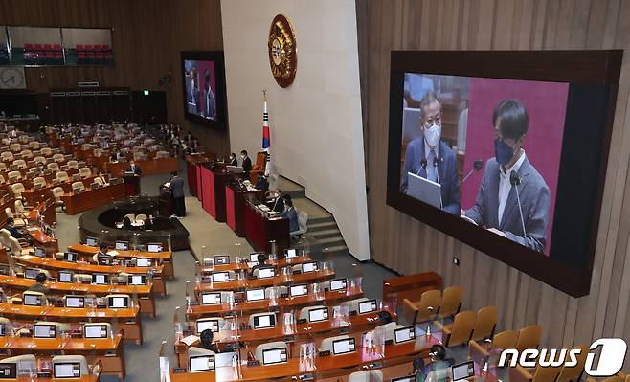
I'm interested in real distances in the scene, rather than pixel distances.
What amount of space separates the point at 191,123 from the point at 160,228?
14185 mm

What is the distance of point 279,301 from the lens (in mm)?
10180

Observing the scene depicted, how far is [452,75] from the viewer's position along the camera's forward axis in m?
9.88

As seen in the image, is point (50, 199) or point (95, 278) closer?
point (95, 278)

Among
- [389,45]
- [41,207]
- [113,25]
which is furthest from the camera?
[113,25]

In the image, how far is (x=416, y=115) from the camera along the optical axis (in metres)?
11.0

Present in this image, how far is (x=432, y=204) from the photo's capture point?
35.6 feet

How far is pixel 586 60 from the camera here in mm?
7223

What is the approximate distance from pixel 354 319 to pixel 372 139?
521 cm

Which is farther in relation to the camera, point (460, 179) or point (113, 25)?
point (113, 25)

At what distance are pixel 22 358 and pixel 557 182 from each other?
800cm

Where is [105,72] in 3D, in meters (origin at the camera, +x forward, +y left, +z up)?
(31.47, 12.28, 6.97)

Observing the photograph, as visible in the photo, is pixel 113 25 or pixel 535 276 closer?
pixel 535 276

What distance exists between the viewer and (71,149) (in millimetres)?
24422

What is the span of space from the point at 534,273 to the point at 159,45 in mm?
28895

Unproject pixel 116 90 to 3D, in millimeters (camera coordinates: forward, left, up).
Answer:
(31641, 11728, 5935)

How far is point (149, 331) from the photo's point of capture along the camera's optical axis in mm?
10219

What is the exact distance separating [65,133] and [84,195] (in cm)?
1049

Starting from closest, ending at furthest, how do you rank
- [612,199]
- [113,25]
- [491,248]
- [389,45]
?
[612,199] < [491,248] < [389,45] < [113,25]

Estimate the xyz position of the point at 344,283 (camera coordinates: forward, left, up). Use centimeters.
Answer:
(1065, -58, -185)

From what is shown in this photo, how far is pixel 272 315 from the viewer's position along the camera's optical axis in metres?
9.03

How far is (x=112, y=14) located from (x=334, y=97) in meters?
22.5

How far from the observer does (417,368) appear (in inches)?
290
